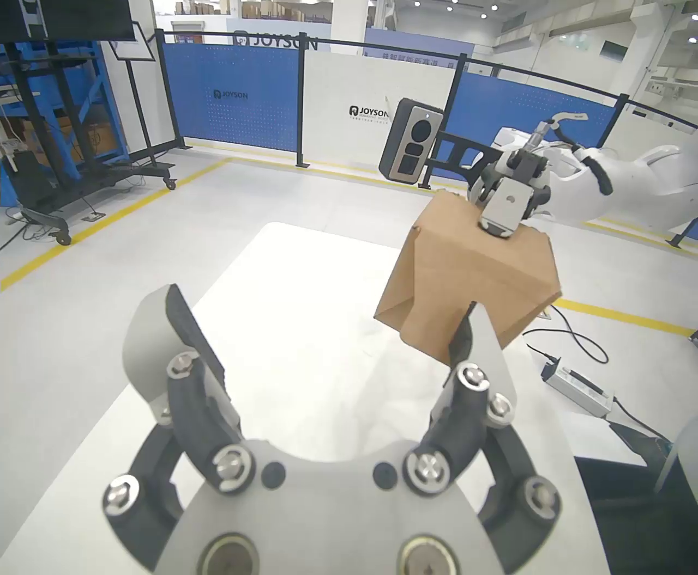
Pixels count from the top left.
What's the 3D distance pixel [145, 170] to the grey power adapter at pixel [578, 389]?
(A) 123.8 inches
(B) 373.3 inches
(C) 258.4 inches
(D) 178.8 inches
(A)
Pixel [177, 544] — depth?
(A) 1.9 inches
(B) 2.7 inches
(A)
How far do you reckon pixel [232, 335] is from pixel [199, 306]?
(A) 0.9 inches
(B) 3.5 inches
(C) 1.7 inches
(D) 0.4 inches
(B)
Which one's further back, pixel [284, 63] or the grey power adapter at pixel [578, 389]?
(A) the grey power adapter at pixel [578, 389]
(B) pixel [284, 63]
(B)
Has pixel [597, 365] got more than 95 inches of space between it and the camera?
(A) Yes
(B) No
(B)
